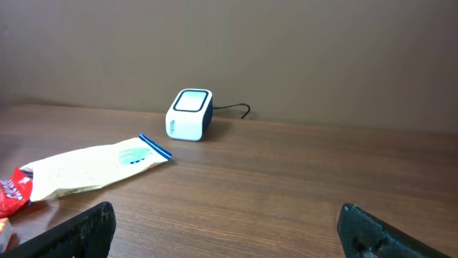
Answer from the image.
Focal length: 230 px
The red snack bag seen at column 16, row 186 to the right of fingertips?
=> Nope.
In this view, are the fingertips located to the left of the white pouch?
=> Nope.
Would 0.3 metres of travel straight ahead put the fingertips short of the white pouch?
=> Nope.
